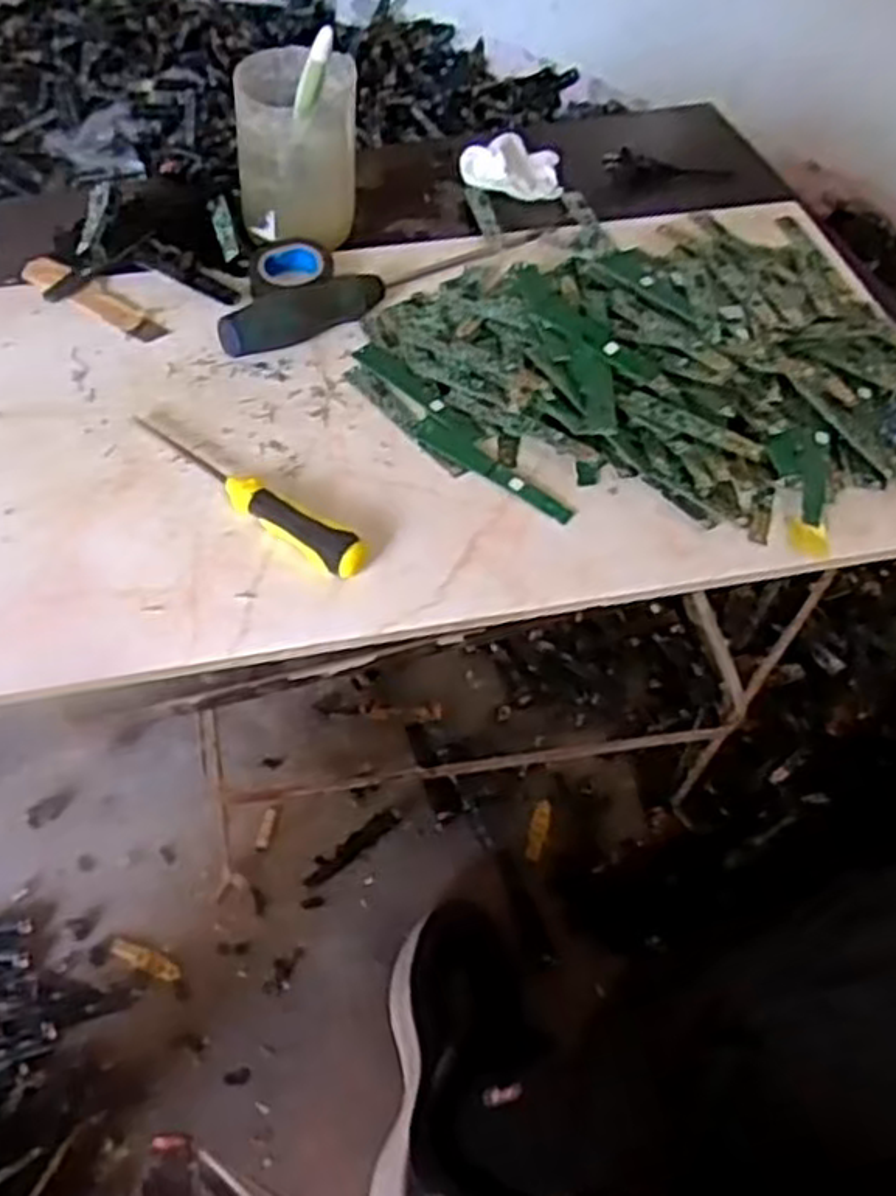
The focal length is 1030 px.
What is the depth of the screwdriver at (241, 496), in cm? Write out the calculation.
Edge pixels: (135, 417), (363, 567)
True span parallel to the image plane ~ 14.0 cm
Span in the image = sqrt((363 - 135)**2 + (567 - 417)**2) = 273 px
Distance = focal length * true span / span in the image = 1030 * 14.0 / 273 = 52.8 cm
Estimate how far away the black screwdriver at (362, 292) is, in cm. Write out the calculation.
Edge pixels: (218, 339), (548, 230)
True span parallel to the image plane ~ 20.9 cm
Span in the image = sqrt((548 - 218)**2 + (339 - 230)**2) = 348 px
Distance = focal length * true span / span in the image = 1030 * 20.9 / 348 = 61.9 cm
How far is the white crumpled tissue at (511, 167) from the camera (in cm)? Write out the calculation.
Edge pixels: (458, 161), (563, 189)
True span parallel to the image plane ~ 7.7 cm
Span in the image = sqrt((563 - 458)**2 + (189 - 161)**2) = 109 px
Distance = focal length * true span / span in the image = 1030 * 7.7 / 109 = 72.8 cm
